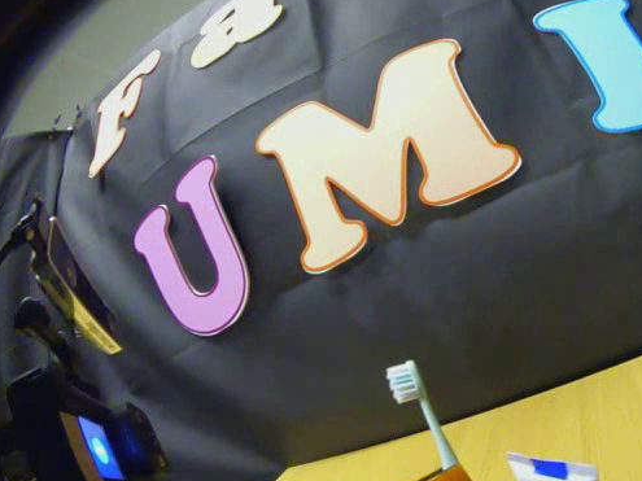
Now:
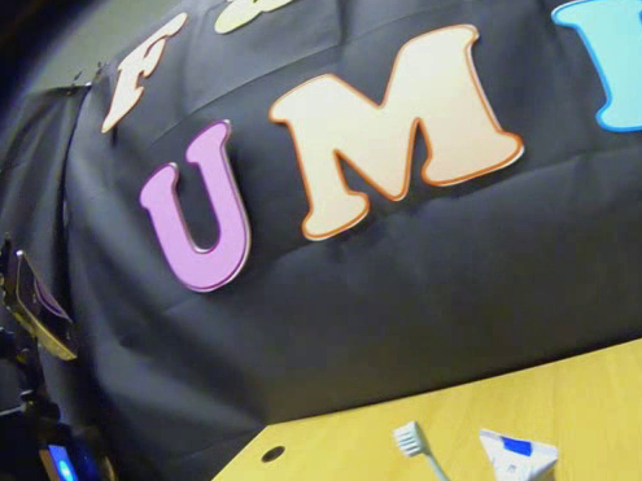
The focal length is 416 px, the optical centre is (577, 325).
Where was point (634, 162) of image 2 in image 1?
[638, 163]
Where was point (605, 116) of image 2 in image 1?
[601, 118]
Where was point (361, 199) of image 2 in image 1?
[358, 226]
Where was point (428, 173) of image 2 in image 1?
[425, 193]
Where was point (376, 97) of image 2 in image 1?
[363, 120]
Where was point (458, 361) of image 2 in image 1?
[478, 386]
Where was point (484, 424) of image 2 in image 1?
[511, 448]
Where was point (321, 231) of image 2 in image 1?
[320, 264]
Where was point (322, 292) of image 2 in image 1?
[328, 327]
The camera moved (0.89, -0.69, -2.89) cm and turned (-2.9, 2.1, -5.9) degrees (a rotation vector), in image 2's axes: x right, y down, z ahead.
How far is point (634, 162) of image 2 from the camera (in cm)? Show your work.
Match in image 1: (638, 163)
Lens distortion: too large to triangulate
Depth by eye ≈ 54.8 cm
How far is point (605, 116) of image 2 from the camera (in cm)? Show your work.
Match in image 1: (601, 118)
Lens distortion: too large to triangulate
Depth by eye ≈ 52.3 cm
